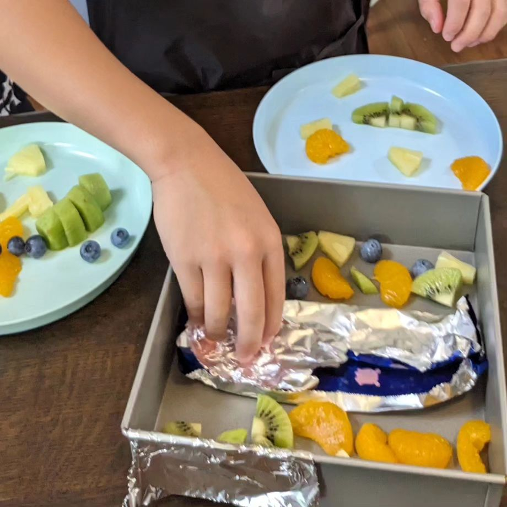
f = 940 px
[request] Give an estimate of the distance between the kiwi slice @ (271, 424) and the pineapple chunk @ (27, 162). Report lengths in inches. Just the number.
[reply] 11.9
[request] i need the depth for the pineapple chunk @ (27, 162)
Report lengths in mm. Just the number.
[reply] 736
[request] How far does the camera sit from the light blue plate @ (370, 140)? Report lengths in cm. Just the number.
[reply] 76.0
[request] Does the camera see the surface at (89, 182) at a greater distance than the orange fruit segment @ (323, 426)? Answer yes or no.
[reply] Yes.
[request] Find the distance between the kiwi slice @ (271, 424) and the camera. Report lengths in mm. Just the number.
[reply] 579
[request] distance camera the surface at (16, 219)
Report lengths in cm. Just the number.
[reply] 69.4
